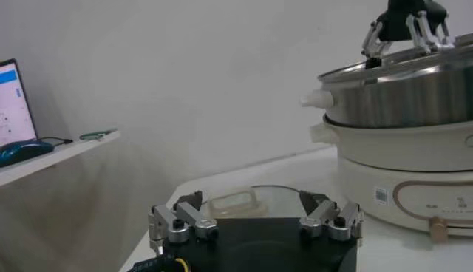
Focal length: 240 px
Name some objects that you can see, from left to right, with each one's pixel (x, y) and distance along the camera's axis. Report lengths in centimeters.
1. blue computer mouse: [14, 152]; 45.8 cm
2. laptop: [16, 120]; 67.6 cm
3. white electric cooker: [399, 120]; 28.0 cm
4. stainless steel steamer pot: [412, 88]; 26.2 cm

